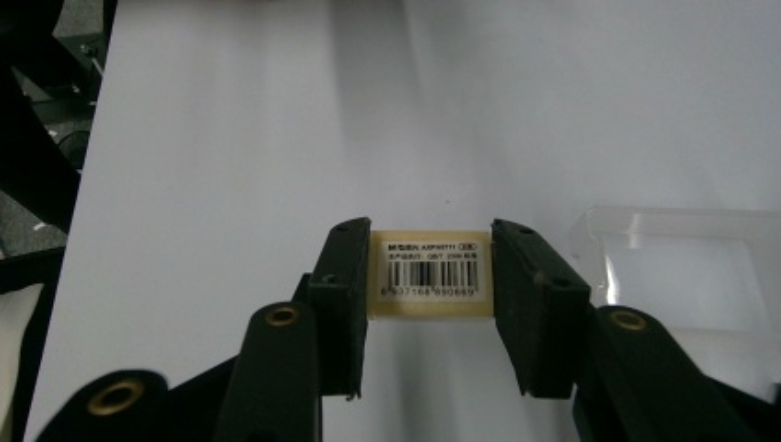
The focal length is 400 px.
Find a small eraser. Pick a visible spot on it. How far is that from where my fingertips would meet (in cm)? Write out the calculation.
Where the fingertips would meet: at (421, 244), depth: about 11.2 cm
Small eraser: at (430, 280), depth: about 8.9 cm
Forward = object depth - fingertip depth = 8.9 - 11.2 = -2.3 cm
Right of the fingertips: about 0.0 cm
Down from the fingertips: about 0.7 cm
Straight-line distance = sqrt(forward^2 + right^2 + down^2) = sqrt((-2.3)^2 + 0.0^2 + 0.7^2) = 2.4 cm
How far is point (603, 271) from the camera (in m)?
0.152
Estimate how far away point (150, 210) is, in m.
0.173
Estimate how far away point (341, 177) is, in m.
0.175
